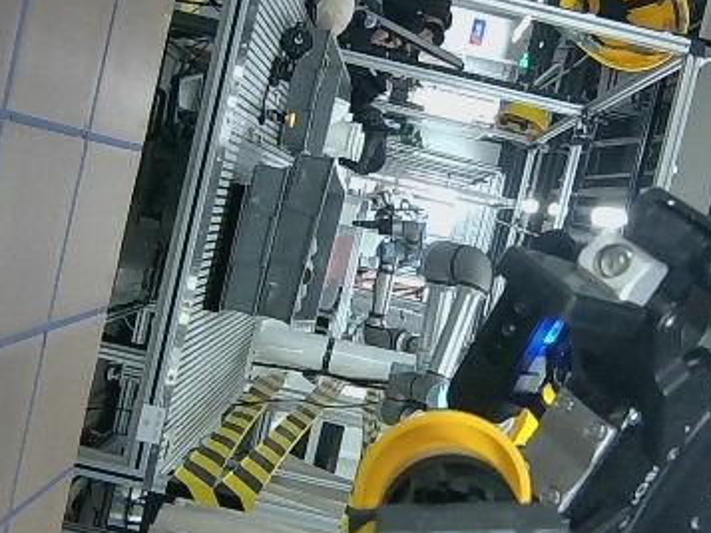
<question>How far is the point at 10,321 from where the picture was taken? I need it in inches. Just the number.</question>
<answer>40.7</answer>
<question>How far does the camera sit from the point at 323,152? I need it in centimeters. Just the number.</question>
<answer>288.6</answer>
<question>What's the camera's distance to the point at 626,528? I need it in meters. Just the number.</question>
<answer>0.278</answer>
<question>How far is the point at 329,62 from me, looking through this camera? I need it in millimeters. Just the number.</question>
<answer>2585</answer>
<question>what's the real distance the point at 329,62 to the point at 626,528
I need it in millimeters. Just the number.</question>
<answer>2401</answer>
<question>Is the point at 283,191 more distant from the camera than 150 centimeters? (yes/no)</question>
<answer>yes</answer>
